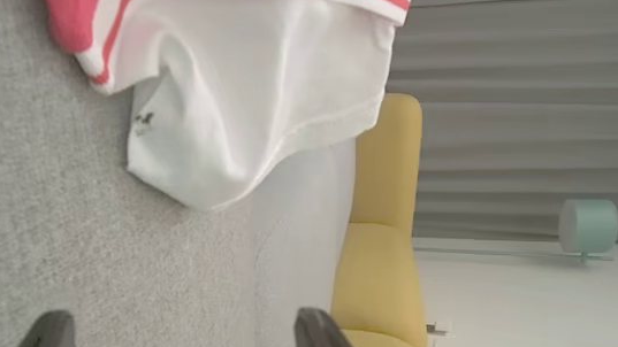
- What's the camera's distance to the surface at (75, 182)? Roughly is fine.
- 14 centimetres
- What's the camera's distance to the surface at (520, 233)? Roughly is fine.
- 384 centimetres
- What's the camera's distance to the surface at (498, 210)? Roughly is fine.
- 382 centimetres
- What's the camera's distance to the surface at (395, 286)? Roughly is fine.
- 214 centimetres
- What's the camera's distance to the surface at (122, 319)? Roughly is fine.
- 17 centimetres
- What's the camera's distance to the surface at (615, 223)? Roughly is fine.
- 320 centimetres
